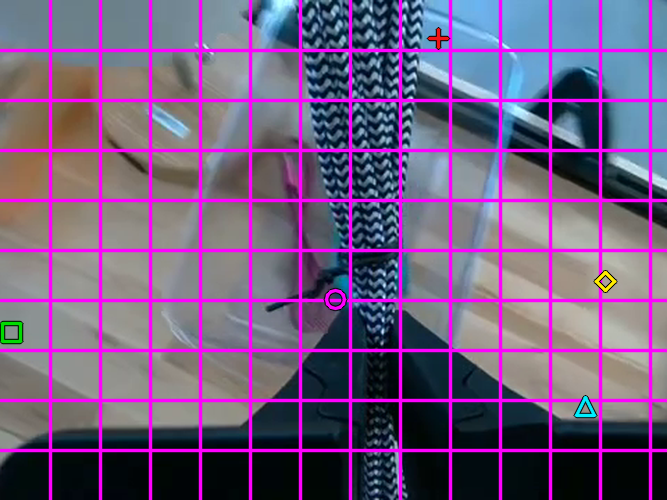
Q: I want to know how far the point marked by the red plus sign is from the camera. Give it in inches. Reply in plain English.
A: 15 inches or so.
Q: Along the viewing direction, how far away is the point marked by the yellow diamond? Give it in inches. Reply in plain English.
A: The depth is 15 inches.
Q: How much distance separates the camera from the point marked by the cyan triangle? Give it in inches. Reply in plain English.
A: Estimated at 14 inches.
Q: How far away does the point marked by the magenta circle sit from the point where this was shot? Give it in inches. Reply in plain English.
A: The point marked by the magenta circle sits about 14 inches away.
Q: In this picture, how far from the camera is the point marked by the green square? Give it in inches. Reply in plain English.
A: It's 13 inches away.
